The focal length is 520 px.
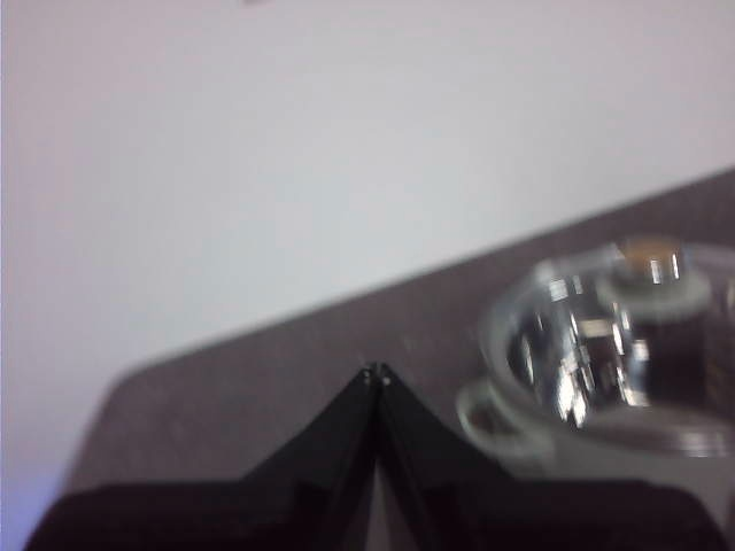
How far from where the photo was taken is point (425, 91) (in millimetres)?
773

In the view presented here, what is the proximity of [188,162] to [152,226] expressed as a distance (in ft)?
0.351

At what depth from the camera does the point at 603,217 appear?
86.8 cm

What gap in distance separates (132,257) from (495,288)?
0.525 metres

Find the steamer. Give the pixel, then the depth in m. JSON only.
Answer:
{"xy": [608, 344], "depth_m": 0.468}

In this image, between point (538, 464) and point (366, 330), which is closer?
point (538, 464)

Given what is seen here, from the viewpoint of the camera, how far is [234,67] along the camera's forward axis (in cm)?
70.3

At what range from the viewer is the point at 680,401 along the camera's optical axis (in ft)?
1.469

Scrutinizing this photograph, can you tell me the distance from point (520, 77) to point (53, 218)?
27.57 inches

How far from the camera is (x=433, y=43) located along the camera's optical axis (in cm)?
75.0

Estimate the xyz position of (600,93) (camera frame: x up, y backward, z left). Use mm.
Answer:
(291, -836, -357)

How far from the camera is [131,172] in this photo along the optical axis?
71.7 cm

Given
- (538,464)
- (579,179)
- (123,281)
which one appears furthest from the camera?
(579,179)

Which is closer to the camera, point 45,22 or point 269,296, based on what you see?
point 45,22

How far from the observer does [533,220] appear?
90.2 cm

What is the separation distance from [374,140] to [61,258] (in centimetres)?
47.5

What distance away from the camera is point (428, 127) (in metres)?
0.796

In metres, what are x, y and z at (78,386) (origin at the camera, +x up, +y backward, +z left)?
(-0.166, -0.787, 0.446)
